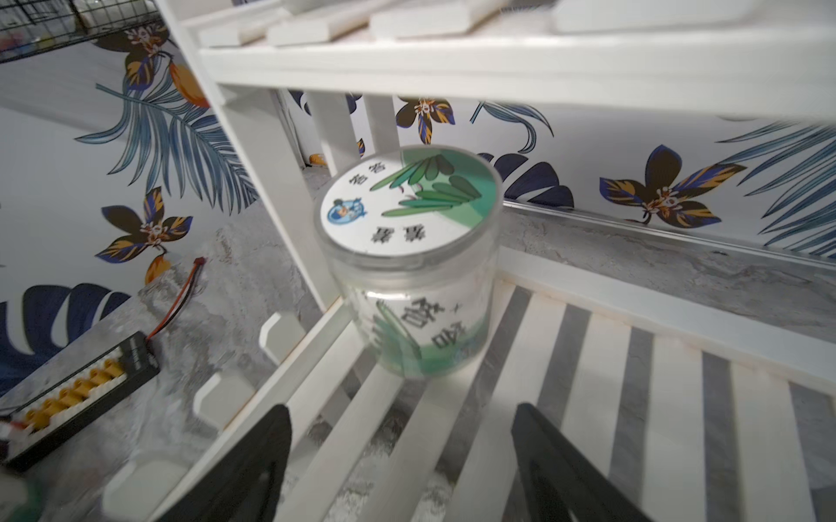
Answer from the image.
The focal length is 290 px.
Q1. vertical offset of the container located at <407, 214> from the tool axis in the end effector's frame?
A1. up 1.9 in

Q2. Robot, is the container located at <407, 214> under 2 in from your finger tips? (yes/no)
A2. no

